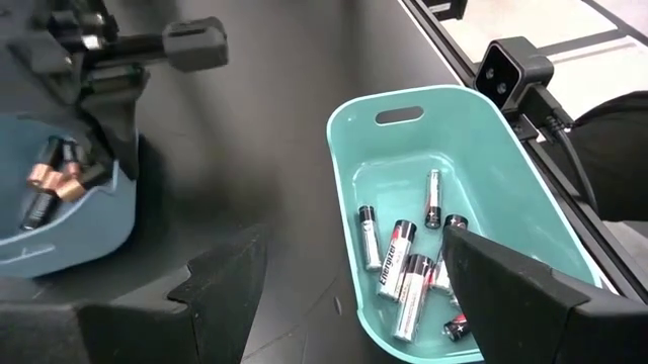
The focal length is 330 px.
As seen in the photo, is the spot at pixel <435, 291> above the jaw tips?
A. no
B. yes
A

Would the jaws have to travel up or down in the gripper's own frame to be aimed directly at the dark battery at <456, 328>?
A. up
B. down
B

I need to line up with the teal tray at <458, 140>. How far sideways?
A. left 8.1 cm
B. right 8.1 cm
B

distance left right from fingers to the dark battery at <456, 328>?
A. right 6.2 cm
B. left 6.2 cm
A

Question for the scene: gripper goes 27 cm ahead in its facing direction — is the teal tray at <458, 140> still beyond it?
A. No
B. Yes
A

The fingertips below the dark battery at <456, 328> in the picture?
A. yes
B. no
B

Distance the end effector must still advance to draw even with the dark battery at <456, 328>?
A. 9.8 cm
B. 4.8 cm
B

